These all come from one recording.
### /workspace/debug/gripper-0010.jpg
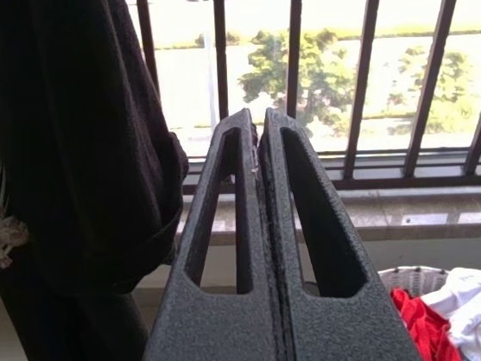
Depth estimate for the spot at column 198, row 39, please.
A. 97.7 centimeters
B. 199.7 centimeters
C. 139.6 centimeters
A
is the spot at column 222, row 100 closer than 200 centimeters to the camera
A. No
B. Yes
B
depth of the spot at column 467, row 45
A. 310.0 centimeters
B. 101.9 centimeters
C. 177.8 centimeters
B
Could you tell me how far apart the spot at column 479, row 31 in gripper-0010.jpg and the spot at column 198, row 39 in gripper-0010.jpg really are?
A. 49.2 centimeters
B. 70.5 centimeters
A
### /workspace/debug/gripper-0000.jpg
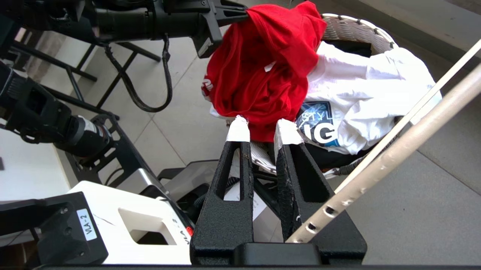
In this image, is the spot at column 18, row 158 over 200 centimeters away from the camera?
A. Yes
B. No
B
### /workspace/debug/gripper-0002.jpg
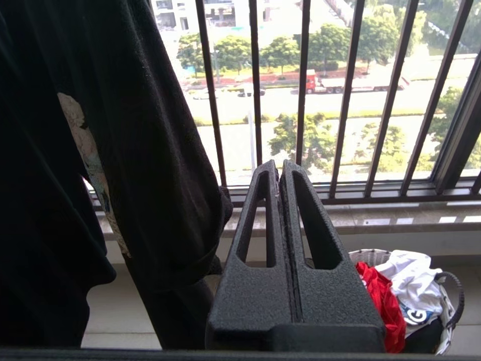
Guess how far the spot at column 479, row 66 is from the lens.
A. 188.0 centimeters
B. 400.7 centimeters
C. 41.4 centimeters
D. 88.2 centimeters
D
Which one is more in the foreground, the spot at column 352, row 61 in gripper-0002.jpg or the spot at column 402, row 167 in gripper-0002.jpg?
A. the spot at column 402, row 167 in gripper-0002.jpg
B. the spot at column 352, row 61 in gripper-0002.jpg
B
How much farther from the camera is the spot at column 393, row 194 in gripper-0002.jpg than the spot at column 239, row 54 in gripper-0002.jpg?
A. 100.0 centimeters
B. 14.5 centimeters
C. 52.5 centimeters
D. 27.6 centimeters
D
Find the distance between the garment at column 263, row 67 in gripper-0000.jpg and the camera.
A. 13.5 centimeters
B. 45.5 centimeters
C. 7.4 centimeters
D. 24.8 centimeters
B
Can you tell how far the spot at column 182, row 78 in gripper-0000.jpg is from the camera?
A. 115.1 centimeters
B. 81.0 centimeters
A
